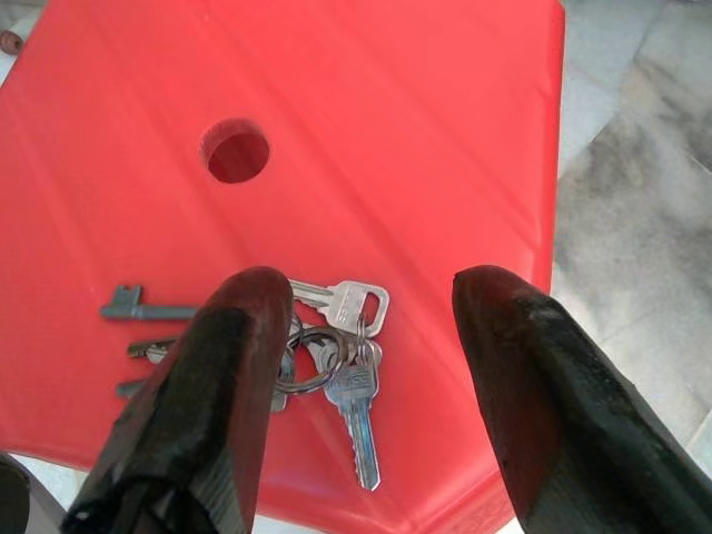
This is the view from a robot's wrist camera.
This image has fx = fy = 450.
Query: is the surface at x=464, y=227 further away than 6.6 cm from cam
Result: yes
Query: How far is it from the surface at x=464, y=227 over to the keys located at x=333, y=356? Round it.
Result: approximately 6 cm
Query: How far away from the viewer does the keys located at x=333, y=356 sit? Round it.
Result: approximately 14 cm
